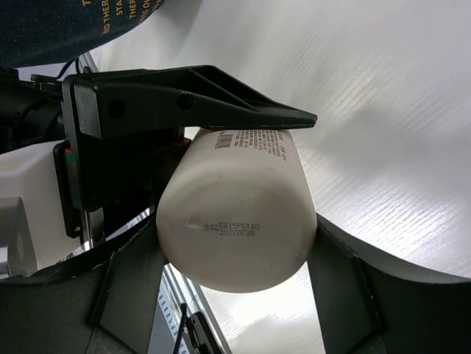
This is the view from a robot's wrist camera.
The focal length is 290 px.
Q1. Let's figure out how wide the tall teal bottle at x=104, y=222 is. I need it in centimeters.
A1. tall teal bottle not visible

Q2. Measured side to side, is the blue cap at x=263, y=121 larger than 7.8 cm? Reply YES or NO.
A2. not visible

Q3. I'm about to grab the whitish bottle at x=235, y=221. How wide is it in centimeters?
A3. 6.2 cm

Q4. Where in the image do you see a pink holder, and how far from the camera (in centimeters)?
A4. not in view

